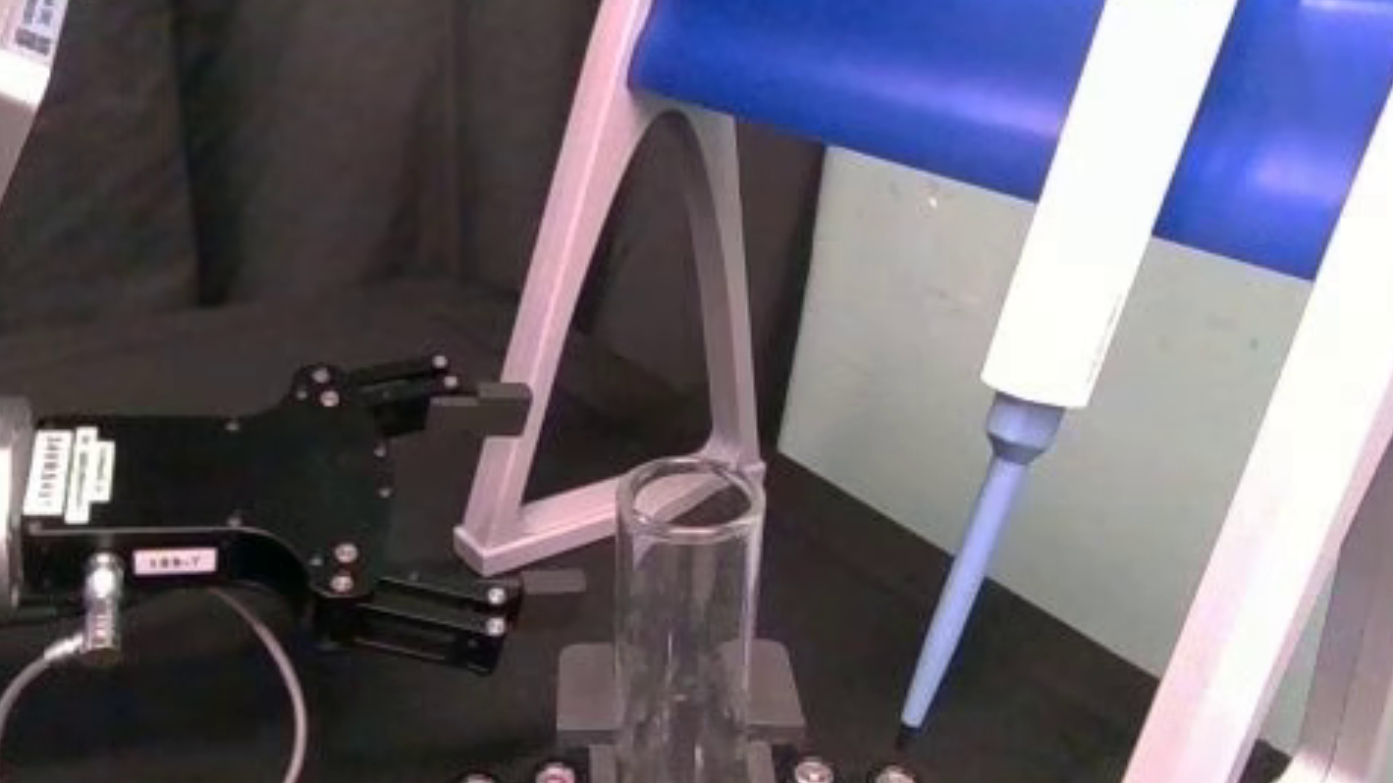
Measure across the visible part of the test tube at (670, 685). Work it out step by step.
True size ≈ 1.5 cm
Endpoints: (619, 684), (745, 687)
Apparent size = √((745 − 619)² + (687 − 684)²) = 126 px
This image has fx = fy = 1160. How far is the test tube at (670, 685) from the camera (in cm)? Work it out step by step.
Distance from the camera = focal length × true size ÷ apparent size = 1160 × 1.5 ÷ 126 = 13.8 cm
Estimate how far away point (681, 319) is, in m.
0.952
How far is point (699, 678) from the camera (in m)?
0.139
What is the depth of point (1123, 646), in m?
0.811
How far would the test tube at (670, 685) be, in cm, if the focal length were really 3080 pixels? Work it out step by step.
Distance from the camera = focal length × true size ÷ apparent size = 3080 × 1.5 ÷ 126 = 36.7 cm
